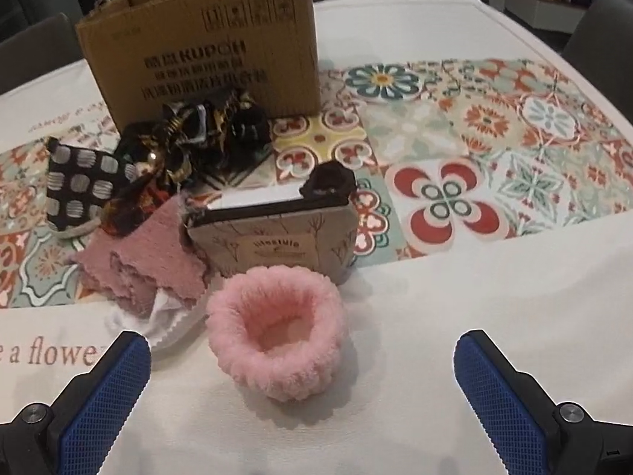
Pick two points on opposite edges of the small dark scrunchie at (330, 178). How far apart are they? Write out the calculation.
Physical size ≈ 3.8 cm
Edges: (308, 178), (356, 180)
Size in the image = √((356 − 308)² + (180 − 178)²) = 48 px
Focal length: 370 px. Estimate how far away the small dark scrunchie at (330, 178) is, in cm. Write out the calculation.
Distance from the camera = focal length × physical size / size in the image = 370 × 3.8 / 48 = 29.3 cm
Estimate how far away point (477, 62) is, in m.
0.437
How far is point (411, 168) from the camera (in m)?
0.319
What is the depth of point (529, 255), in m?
0.249
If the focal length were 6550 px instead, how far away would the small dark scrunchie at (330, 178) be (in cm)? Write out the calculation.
Distance from the camera = focal length × physical size / size in the image = 6550 × 3.8 / 48 = 518.5 cm
